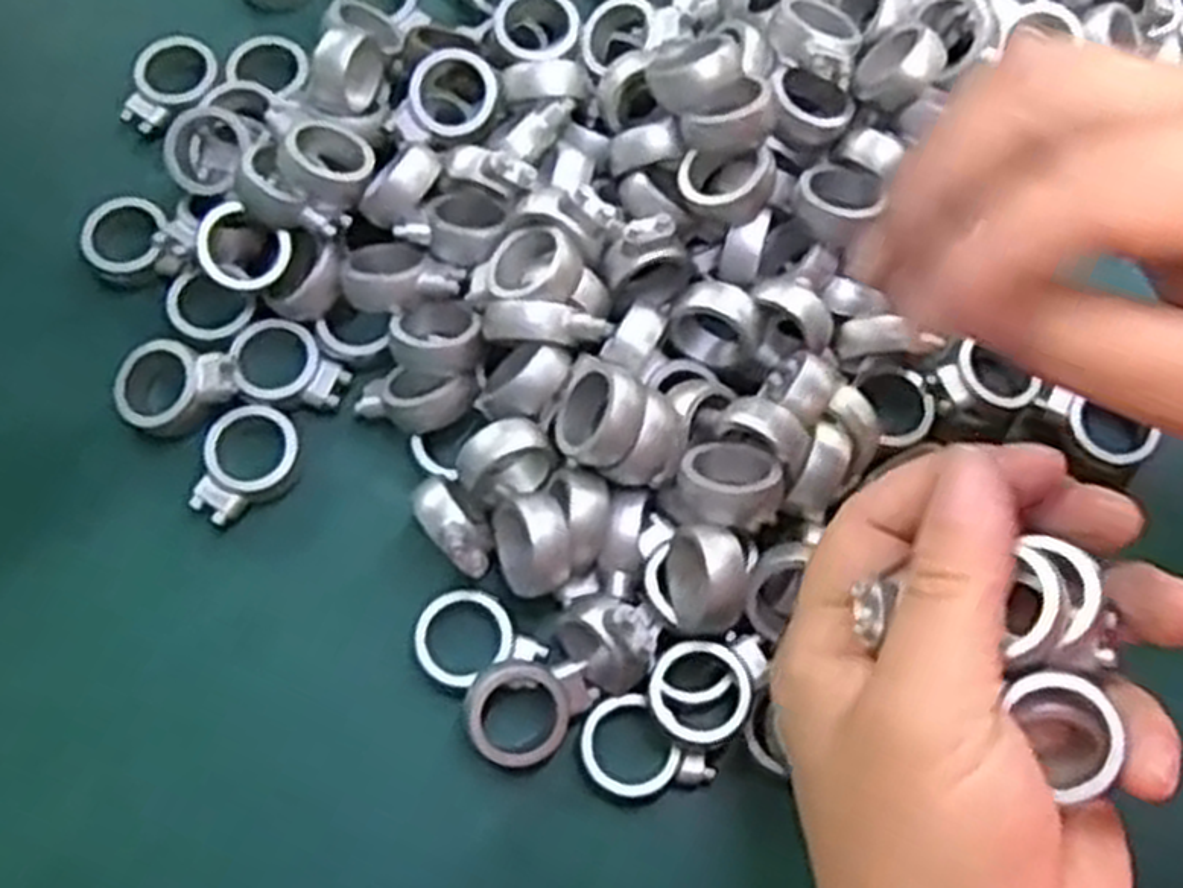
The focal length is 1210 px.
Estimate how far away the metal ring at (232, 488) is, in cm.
33.6
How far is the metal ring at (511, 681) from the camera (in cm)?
30.6
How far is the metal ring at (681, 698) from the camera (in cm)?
30.7
